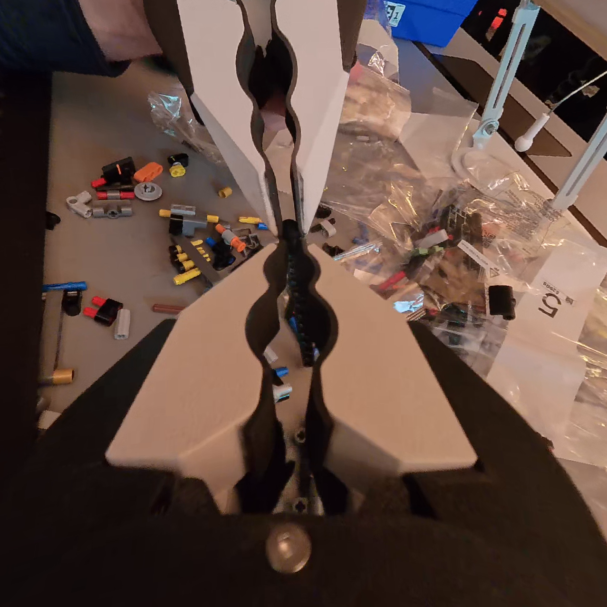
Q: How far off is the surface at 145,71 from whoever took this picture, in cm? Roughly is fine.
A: Approximately 35 centimeters.
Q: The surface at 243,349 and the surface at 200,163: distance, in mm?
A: My estimate is 264 millimeters.
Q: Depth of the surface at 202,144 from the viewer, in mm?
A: Approximately 307 millimeters.
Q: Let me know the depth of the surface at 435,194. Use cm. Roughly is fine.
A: About 34 centimeters from the camera.
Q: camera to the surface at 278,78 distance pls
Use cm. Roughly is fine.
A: The depth is 18 centimeters.
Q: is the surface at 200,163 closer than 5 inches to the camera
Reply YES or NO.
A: NO.
